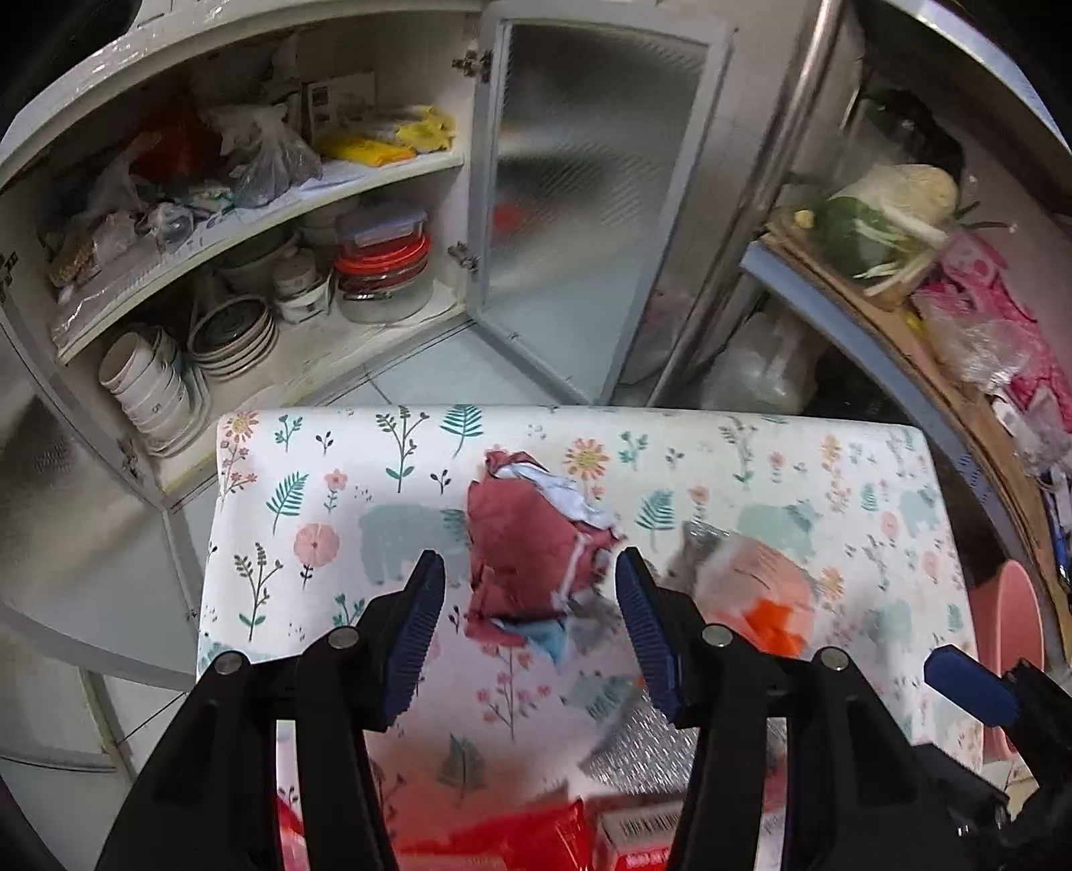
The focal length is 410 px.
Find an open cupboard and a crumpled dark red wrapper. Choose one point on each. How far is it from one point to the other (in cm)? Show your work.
Open cupboard: pixel (267, 267), depth: about 70.2 cm
Crumpled dark red wrapper: pixel (528, 549), depth: about 12.9 cm
Difference across the image: about 73.1 cm
Depth difference = 70.2 - 12.9 = 57.3 cm
Straight-line distance = sqrt(difference across the image^2 + depth difference^2) = sqrt(73.1^2 + 57.3^2) = 92.9 cm
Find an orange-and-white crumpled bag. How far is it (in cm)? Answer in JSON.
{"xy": [757, 590], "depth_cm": 11.8}
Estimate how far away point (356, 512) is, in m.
0.171
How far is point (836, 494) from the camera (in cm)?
21.0
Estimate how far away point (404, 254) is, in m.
0.704
